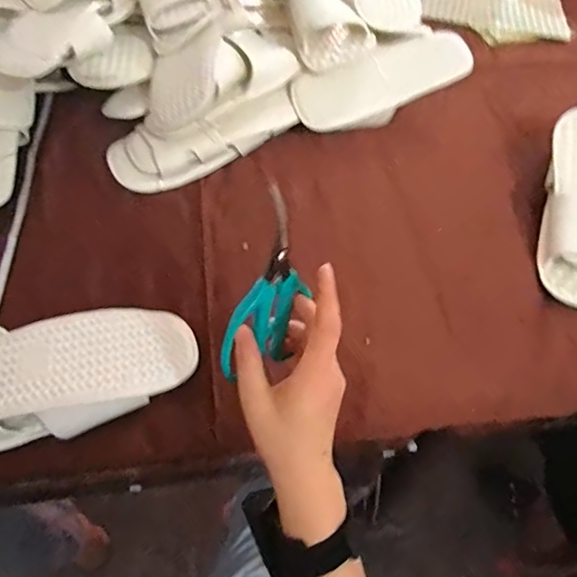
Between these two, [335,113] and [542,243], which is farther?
[335,113]

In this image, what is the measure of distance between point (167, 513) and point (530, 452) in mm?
829

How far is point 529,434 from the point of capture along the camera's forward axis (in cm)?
115.3

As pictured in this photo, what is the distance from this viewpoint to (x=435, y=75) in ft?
2.42

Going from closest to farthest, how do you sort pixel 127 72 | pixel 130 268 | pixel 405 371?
1. pixel 405 371
2. pixel 130 268
3. pixel 127 72

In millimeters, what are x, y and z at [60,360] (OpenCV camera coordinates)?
(-214, 68, 485)

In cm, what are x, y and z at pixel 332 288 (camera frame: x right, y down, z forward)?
(3.0, 0.0, 35.8)

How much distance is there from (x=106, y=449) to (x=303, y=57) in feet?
1.84

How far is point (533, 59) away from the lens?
90.6 centimetres

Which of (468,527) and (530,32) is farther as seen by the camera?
(468,527)

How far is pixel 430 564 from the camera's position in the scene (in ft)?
3.79

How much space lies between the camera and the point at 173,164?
67.9 cm

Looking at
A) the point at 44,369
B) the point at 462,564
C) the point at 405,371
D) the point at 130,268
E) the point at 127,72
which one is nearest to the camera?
the point at 44,369

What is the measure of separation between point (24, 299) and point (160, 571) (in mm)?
825

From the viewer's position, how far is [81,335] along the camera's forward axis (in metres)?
0.51

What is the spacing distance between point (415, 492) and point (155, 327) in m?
0.98

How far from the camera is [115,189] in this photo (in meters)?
0.69

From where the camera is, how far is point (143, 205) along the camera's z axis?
68.2 cm

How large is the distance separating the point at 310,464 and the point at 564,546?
35.63 inches

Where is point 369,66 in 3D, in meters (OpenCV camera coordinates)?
(0.112, -0.307, 0.714)

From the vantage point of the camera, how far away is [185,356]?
18.95 inches

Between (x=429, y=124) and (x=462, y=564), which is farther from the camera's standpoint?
(x=462, y=564)

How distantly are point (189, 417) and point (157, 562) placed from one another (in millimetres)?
825
